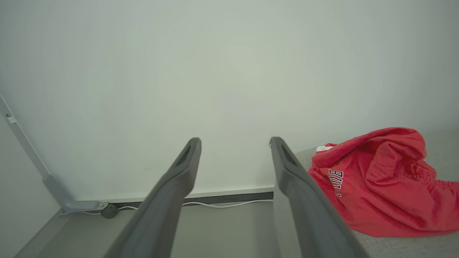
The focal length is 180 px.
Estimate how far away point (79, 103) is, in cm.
52.7
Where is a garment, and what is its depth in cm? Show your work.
Pixel: (372, 174)
Edges: (383, 129), (383, 236)
Size in pixels = 236 - 129 = 107 px
Physical size ~ 13.0 cm
Distance = focal length * physical size / size in pixels = 180 * 13.0 / 107 = 21.9 cm
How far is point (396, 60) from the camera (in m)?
0.455
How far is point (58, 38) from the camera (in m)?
0.449
